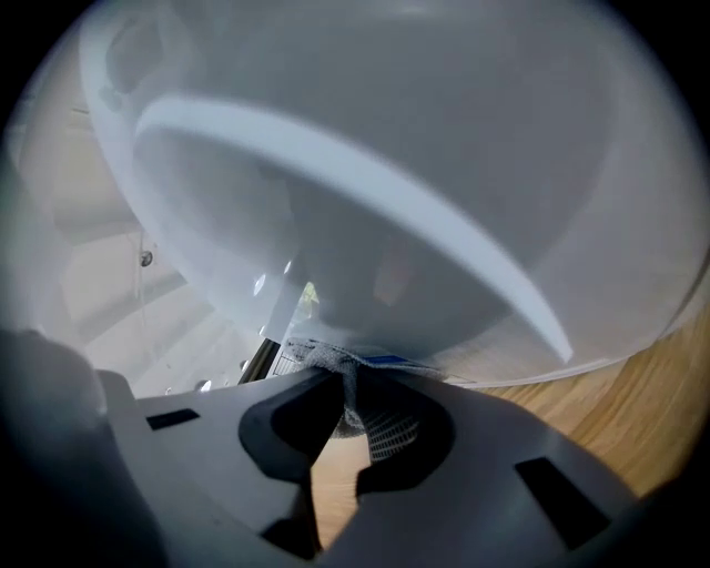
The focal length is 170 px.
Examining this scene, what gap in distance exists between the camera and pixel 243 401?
0.168 ft

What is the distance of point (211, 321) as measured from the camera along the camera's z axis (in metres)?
3.90

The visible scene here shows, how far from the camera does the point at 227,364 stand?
4.61m

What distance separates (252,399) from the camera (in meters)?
0.05

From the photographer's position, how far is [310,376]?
0.269ft

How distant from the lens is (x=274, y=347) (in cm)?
69.2
